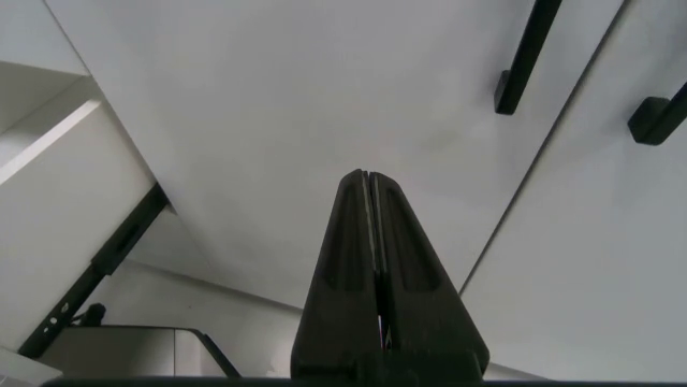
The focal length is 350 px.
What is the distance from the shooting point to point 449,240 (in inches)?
14.57

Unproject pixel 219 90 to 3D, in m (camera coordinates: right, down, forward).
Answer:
(-0.102, -0.084, 0.296)

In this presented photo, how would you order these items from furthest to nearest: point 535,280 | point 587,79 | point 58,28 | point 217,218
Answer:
point 217,218 → point 535,280 → point 58,28 → point 587,79

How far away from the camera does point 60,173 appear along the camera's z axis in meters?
0.350

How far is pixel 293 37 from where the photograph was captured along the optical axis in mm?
238

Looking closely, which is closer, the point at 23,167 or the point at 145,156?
the point at 23,167

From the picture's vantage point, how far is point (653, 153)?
0.757 ft

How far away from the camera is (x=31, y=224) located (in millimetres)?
335

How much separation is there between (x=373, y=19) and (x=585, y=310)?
1.284 feet

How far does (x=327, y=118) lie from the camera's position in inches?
11.33

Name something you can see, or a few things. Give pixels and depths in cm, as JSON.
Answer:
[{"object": "white cabinet door", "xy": [321, 108], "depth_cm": 28.0}]

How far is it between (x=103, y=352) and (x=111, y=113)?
330 millimetres

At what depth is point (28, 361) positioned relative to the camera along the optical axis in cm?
35.4

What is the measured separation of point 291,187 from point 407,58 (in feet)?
0.638

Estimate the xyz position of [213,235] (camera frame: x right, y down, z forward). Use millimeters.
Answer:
(-193, 69, 535)

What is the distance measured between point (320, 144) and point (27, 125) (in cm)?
52.3

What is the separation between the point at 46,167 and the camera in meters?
0.336

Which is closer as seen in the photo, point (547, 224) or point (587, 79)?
point (587, 79)
